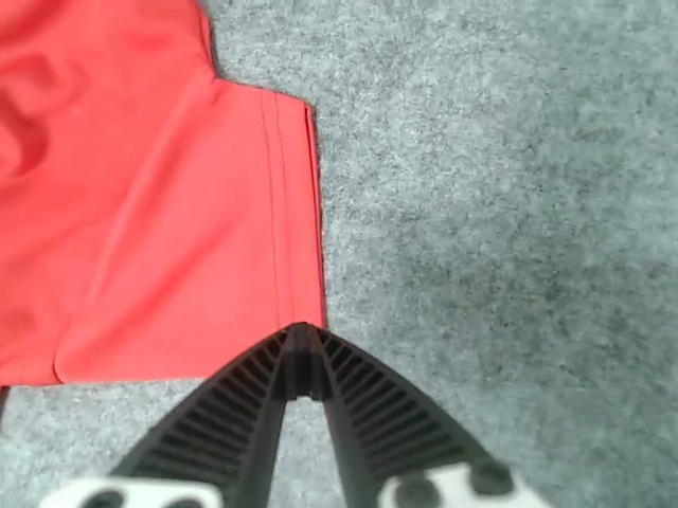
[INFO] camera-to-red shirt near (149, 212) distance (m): 0.189
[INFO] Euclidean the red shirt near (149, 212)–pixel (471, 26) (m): 0.145
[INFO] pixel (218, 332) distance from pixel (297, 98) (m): 0.095
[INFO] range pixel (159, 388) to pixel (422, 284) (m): 0.112
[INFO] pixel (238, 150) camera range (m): 0.187
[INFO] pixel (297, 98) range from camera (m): 0.183
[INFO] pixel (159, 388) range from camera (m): 0.190
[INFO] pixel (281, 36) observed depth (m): 0.191
